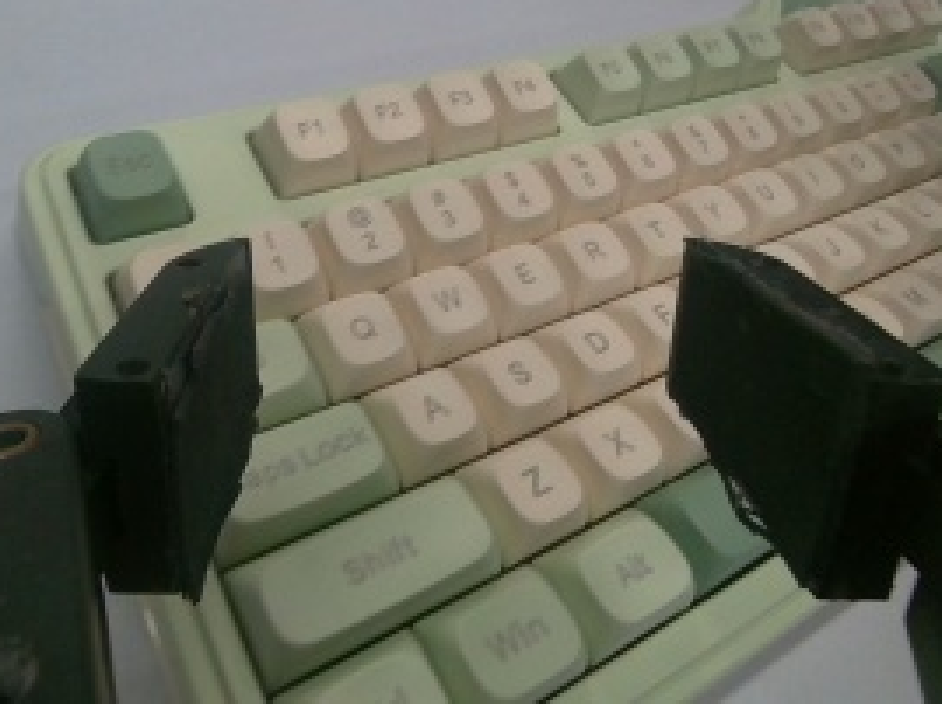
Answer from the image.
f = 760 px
| width (the Shift key at (344,586)) (cm) | 1.7 |
| range to the Shift key at (344,586) (cm) | 11.1 |
| the keyboard range from camera (cm) | 11.8 |
| max dimension of the Shift key at (344,586) (cm) | 3.9 |
